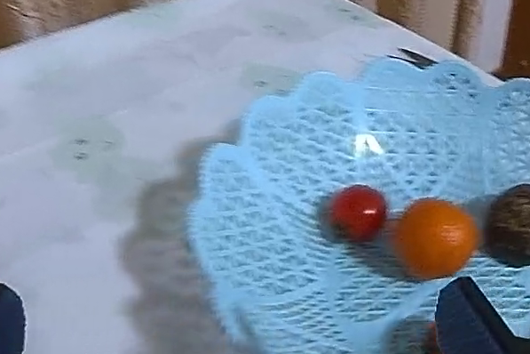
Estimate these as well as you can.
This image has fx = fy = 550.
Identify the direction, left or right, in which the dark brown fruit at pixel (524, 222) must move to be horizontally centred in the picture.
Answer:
Left
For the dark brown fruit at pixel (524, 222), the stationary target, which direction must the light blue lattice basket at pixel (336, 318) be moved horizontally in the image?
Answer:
Right
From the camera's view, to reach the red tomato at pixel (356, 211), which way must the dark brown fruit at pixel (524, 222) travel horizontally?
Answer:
Left
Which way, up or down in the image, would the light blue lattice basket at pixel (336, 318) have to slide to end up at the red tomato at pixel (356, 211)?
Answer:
Up
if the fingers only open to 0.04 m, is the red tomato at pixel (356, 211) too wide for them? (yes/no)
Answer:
No
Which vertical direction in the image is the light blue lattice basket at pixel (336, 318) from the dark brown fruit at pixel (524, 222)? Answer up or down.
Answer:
Down
